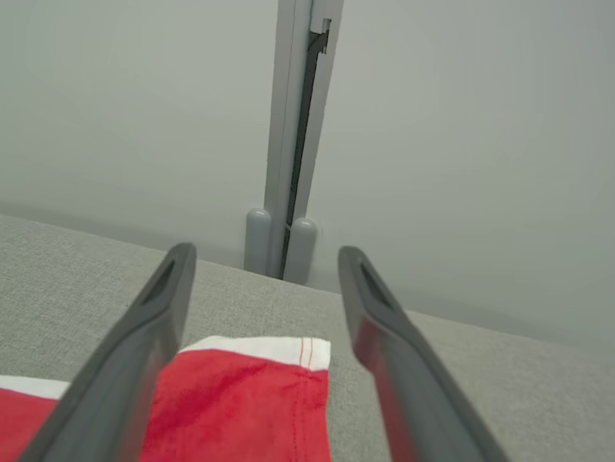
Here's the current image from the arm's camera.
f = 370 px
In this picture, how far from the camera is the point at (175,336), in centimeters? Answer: 8.2 centimeters
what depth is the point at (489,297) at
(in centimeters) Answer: 55.9 centimeters
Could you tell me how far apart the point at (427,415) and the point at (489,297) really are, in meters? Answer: 0.555 meters
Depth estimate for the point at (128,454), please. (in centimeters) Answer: 6.0 centimeters
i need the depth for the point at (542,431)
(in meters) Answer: 0.228 meters
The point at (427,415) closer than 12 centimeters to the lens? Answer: yes
